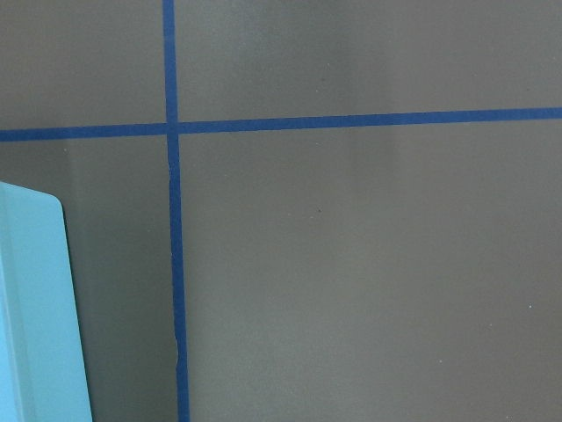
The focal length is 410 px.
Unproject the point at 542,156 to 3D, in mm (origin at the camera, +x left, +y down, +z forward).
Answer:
(-234, -48, 362)

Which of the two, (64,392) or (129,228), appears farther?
(129,228)

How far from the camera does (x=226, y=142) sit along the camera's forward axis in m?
0.35

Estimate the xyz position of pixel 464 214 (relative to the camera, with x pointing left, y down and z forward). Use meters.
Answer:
(-0.163, 0.004, 0.360)

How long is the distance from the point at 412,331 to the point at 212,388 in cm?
18.2

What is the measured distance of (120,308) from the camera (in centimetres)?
35.2

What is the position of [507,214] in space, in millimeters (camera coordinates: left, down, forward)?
(-203, 4, 361)

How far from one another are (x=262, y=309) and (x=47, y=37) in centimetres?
30.2

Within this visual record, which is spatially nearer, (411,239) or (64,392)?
(64,392)

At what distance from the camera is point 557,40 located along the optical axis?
36.3cm

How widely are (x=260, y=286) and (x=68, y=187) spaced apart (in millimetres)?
187

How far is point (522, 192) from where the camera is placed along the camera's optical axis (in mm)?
362

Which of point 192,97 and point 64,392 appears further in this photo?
point 192,97

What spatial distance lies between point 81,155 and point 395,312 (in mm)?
308

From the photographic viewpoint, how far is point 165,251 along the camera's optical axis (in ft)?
1.16

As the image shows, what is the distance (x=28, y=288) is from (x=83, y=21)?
0.758ft

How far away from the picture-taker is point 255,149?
35.6 centimetres

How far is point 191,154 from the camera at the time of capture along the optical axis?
1.161 ft

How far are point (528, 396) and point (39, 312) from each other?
41.0cm

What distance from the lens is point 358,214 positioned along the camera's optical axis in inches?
14.10

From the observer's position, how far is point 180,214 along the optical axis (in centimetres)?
35.4
